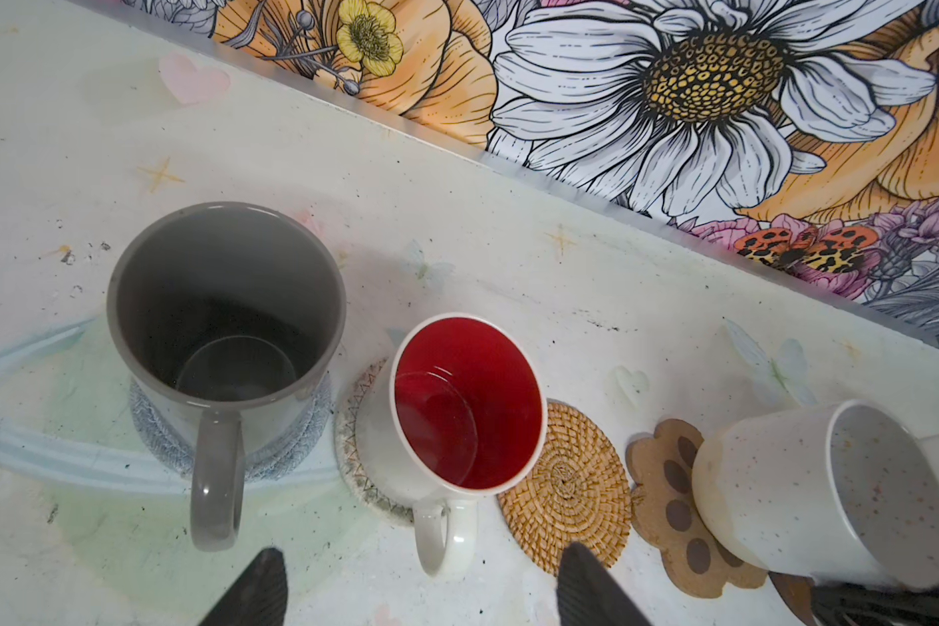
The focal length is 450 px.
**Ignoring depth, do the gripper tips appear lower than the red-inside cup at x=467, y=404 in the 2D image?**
Yes.

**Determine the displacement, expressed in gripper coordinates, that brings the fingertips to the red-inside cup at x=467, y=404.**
3.0 centimeters right, then 9.3 centimeters down, then 18.0 centimeters forward.

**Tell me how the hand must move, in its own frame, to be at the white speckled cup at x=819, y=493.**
21.1 centimeters right, then 9.6 centimeters down, then 10.9 centimeters forward.

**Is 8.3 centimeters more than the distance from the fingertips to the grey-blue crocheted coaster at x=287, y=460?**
No.

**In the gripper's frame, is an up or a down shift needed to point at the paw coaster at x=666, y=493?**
Down.

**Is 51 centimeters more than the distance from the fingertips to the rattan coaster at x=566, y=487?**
Yes.

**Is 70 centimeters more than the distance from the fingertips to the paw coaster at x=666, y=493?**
Yes.

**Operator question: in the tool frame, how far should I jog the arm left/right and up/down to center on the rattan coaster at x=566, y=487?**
10.0 centimeters right, then 14.8 centimeters down.

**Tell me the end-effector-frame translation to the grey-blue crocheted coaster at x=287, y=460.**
7.6 centimeters left, then 9.4 centimeters down, then 13.4 centimeters forward.

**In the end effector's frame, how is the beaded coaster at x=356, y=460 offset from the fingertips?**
3.9 centimeters left, then 10.1 centimeters down, then 14.1 centimeters forward.

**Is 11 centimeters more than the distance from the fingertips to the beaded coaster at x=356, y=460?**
No.

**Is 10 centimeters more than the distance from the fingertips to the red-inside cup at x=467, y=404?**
No.

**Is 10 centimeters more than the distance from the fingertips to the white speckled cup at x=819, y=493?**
No.

